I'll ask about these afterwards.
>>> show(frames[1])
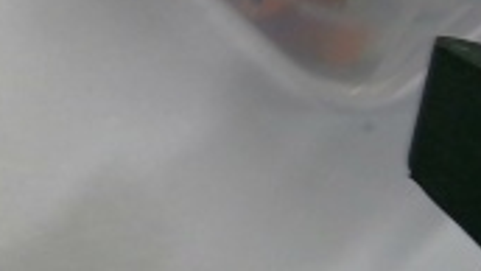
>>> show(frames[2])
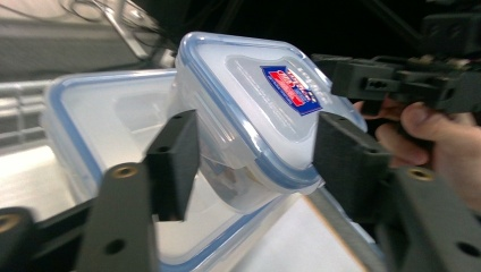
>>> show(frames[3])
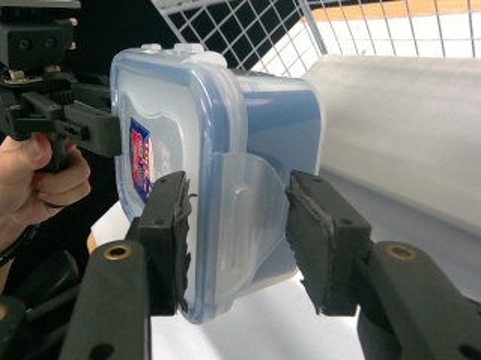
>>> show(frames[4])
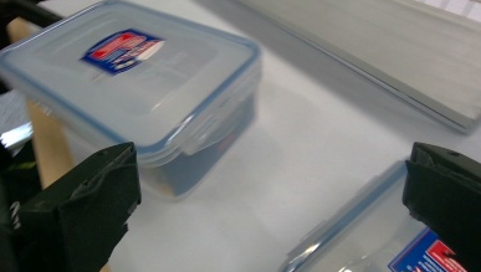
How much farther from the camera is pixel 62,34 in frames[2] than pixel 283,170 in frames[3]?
128.5 cm.
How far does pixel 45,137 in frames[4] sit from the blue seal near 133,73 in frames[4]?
Around 13.3 cm.
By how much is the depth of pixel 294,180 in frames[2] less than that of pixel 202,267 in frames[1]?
3.8 cm.
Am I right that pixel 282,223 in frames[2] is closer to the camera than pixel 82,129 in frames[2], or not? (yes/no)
No.
